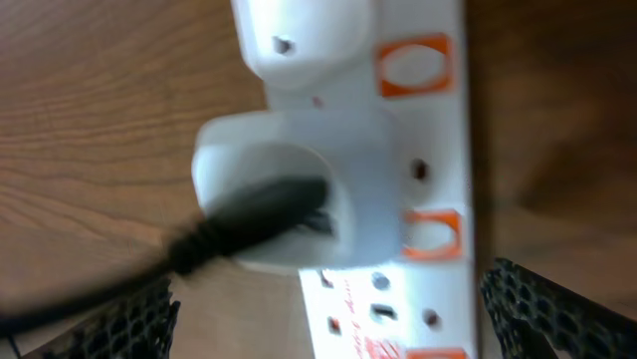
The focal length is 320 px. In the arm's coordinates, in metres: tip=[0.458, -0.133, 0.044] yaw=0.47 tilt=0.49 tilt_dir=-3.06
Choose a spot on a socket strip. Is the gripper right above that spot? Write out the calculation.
Socket strip: at (392, 310)
Going straight down, the gripper lands at: (371, 229)
Offset right in the image: about 0.017 m
Offset up in the image: about -0.020 m
Image right, in the arm's axes = (cos(yaw), sin(yaw)) = (cos(0.47), sin(0.47)) = (0.892, 0.453)
Image up, in the arm's axes = (-sin(yaw), cos(yaw)) = (-0.453, 0.892)
Move = offset right * image right + offset up * image up = 0.017 * (0.892, 0.453) + (-0.020) * (-0.453, 0.892) = (0.024, -0.010) m
Goal = tip + move = (0.458, -0.133) + (0.024, -0.010) = (0.482, -0.143) m
Length of the move = sqrt(0.024^2 + (-0.010)^2) = 0.026 m
Lined up (within 0.02 m)? 0.026 >= 0.02, so no
